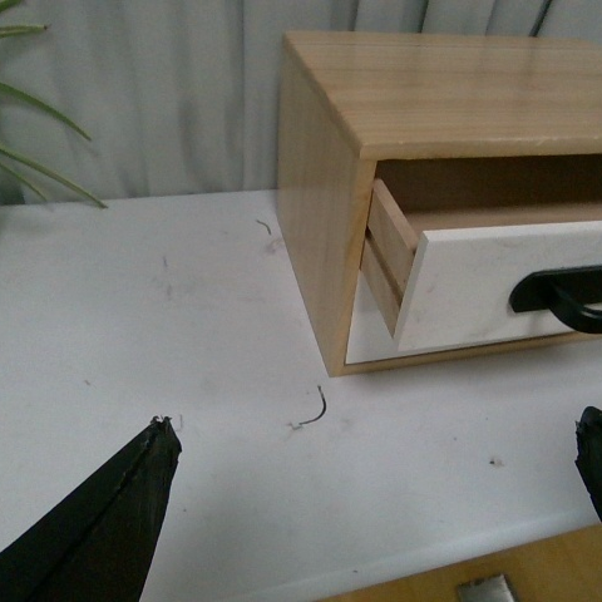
Relative to the gripper, the drawer located at [444, 238] is on the right.
